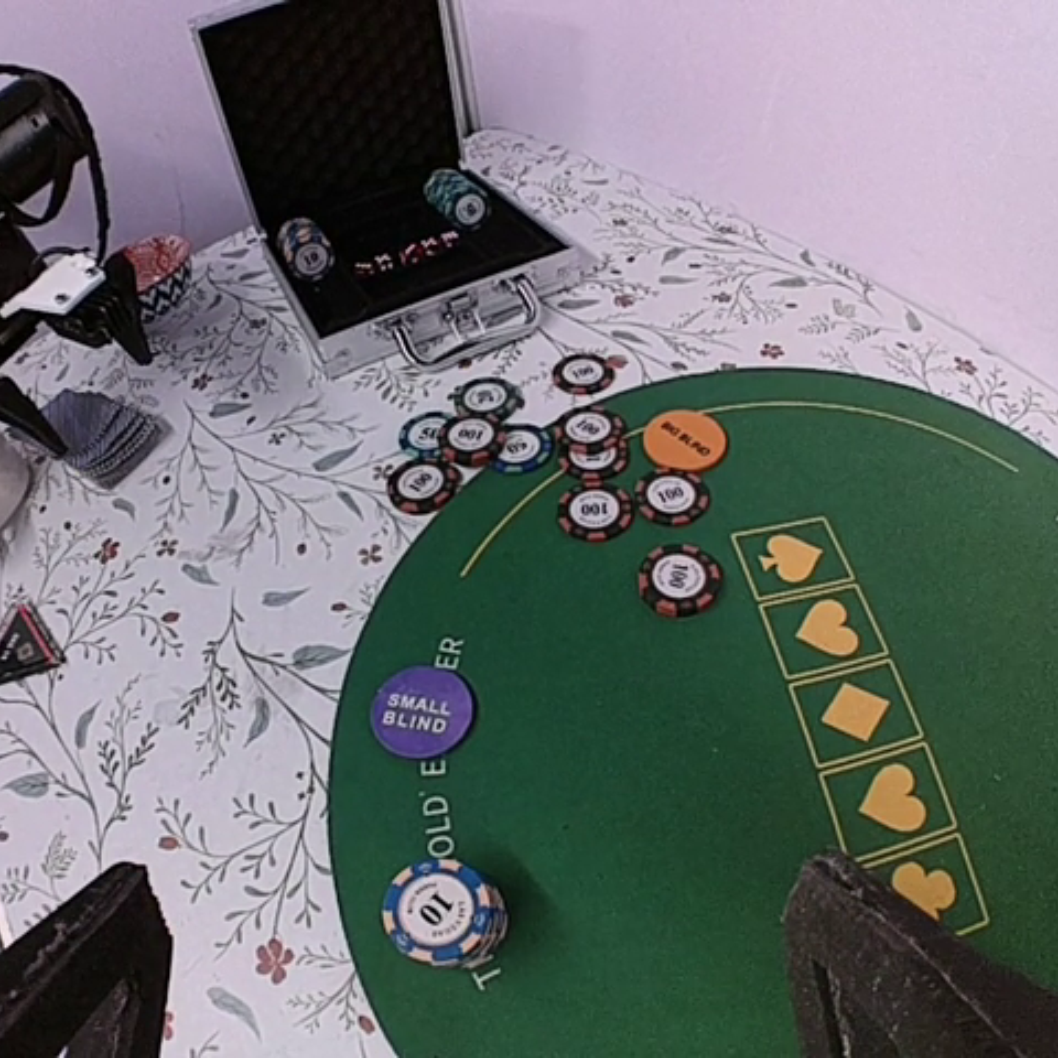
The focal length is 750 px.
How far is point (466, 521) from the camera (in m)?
0.409
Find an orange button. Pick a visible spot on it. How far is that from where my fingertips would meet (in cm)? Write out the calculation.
Where the fingertips would meet: pixel (476, 908), depth ≈ 9.3 cm
Orange button: pixel (686, 439), depth ≈ 41.9 cm
Forward = object depth − fingertip depth = 41.9 − 9.3 = 32.6 cm
Right of the fingertips ≈ 12.6 cm
Down from the fingertips ≈ -10.1 cm
Distance = √(forward² + right² + down²) = √(32.6² + 12.6² + (-10.1)²) = 36.4 cm
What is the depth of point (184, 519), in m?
0.446
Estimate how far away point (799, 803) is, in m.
0.279
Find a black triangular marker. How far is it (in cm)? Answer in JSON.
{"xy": [23, 646], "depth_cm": 39.0}
